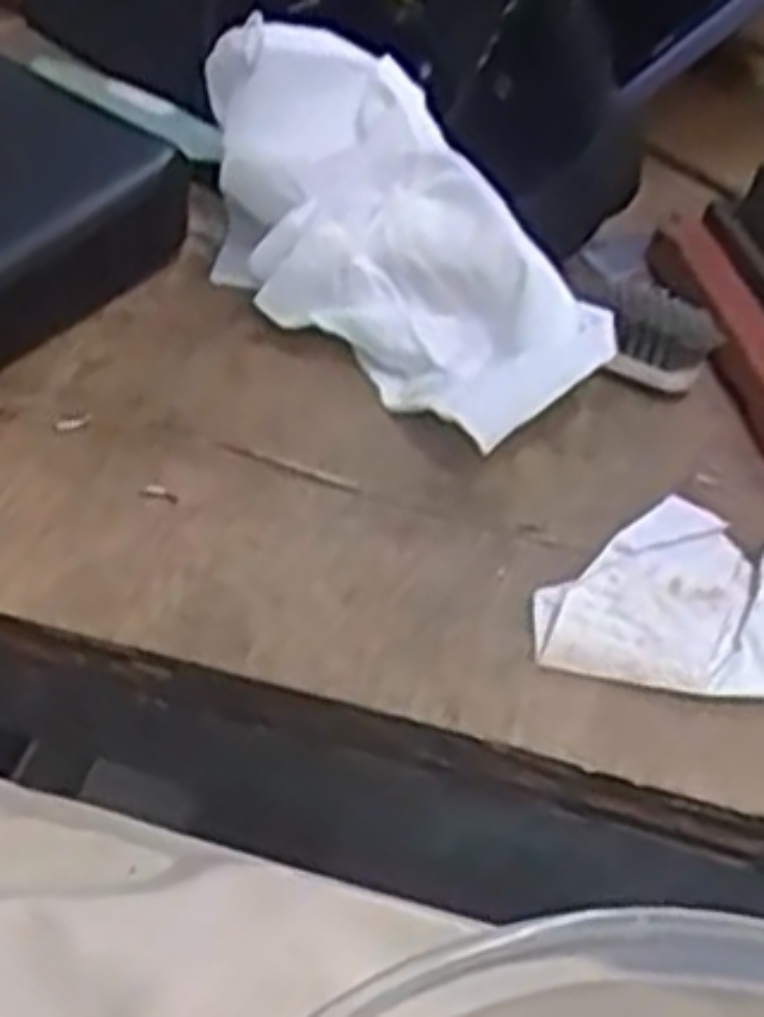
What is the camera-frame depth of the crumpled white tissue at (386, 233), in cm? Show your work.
Opposite edges: (219, 38), (538, 416)
Physical span across the line of sight ≈ 10.0 cm
Span in the image = √((538 - 219)² + (416 - 38)²) = 495 px
Focal length ≈ 1490 px
Depth = focal length · physical span / span in the image = 1490 · 10.0 / 495 = 30.1 cm
